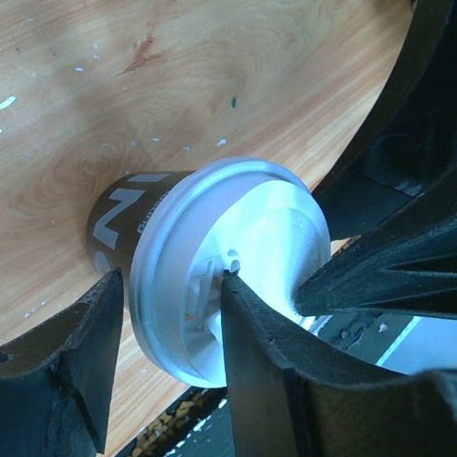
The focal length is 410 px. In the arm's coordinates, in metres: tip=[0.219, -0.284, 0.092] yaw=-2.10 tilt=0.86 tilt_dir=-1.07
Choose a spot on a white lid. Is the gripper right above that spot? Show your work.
White lid: at (249, 238)
Where the gripper would land: (171, 280)
Gap right in the image ≈ 0.020 m
Gap up in the image ≈ 0.017 m
Image right, in the arm's axes = (cos(yaw), sin(yaw)) = (cos(-2.10), sin(-2.10)) = (-0.505, -0.863)
Image up, in the arm's axes = (-sin(yaw), cos(yaw)) = (0.863, -0.505)
Move = gap right × image right + gap up × image up = 0.020 × (-0.505, -0.863) + 0.017 × (0.863, -0.505) = (0.005, -0.026) m
Goal = tip + move = (0.219, -0.284) + (0.005, -0.026) = (0.224, -0.310) m
Distance to move = √(0.005² + (-0.026)²) = 0.026 m
Lined up (within 0.02 m)? 0.026 ≥ 0.02, so no
